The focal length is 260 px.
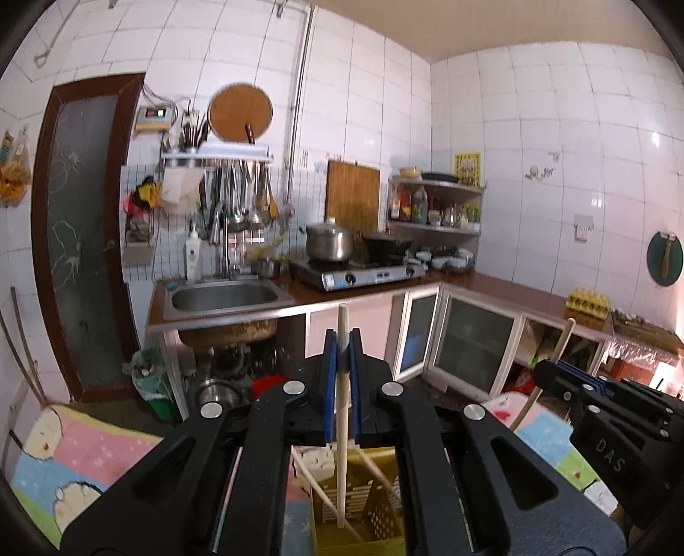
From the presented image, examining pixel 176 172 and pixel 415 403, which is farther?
pixel 176 172

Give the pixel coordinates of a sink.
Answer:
[222,297]

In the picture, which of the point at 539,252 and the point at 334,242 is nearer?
the point at 334,242

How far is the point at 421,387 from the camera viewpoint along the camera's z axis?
165.4 centimetres

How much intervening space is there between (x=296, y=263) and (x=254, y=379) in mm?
653

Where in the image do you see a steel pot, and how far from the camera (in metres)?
(329, 243), 1.259 metres

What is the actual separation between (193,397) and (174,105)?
1431 millimetres

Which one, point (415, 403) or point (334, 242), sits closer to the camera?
point (415, 403)

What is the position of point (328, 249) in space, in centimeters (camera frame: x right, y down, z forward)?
(-6.5, -10.9, 126.4)

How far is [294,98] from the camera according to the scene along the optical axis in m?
1.339

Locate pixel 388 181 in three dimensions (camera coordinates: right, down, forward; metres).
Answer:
(0.352, -0.688, 1.914)

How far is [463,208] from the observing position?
187.3cm

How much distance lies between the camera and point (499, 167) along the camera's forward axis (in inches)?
64.99

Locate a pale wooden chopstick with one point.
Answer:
(342, 449)

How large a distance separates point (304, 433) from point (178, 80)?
162.3cm

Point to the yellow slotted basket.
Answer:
(376, 509)

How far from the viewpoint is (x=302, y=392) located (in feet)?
0.244

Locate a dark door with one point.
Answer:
[81, 231]

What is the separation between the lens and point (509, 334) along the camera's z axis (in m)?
1.191

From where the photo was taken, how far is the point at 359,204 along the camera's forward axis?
5.810 ft

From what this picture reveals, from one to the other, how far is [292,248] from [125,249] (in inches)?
38.27

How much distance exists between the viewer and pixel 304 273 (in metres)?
1.280
